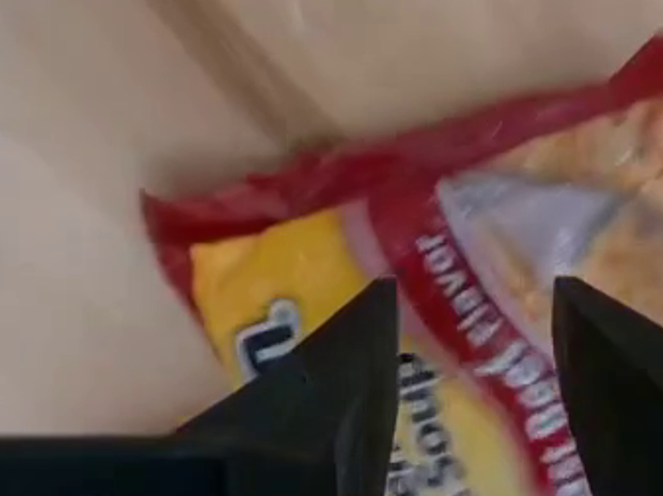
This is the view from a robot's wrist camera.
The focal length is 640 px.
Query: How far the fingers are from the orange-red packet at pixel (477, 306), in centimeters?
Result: 1.1 centimeters
